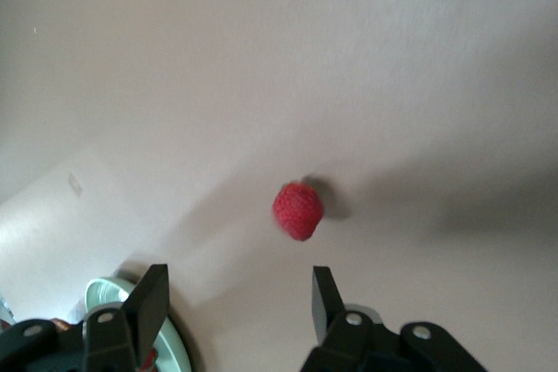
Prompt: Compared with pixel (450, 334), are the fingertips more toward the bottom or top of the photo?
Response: Top.

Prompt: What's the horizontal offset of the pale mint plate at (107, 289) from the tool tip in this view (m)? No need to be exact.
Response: Left by 0.19 m.

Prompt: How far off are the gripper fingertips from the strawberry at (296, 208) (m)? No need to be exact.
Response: 0.07 m.

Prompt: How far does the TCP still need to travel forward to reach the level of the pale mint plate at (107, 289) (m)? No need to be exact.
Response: 0.28 m.

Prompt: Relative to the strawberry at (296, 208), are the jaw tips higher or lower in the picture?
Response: Lower.

